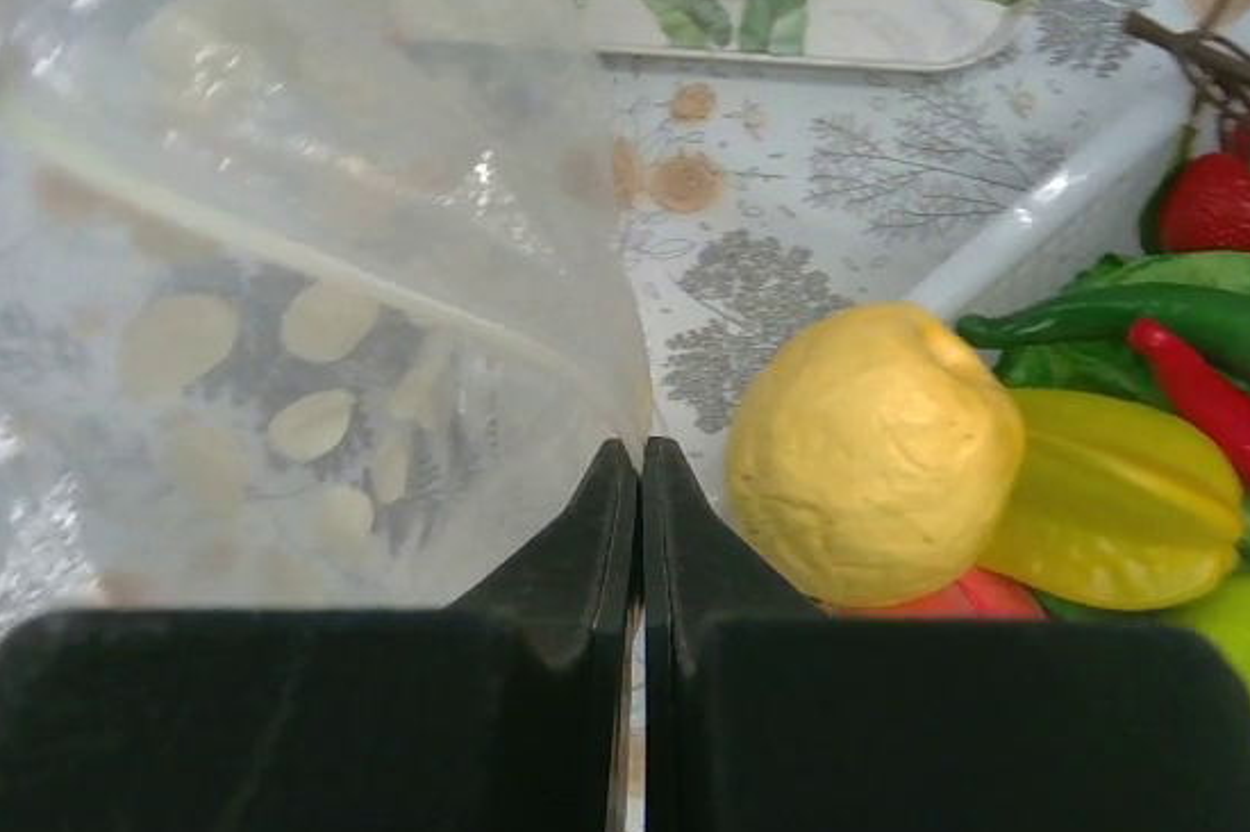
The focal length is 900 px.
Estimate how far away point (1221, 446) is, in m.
0.246
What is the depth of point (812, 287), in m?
0.389
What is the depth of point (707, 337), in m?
0.393
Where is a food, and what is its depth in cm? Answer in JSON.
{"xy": [873, 448], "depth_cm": 20.3}
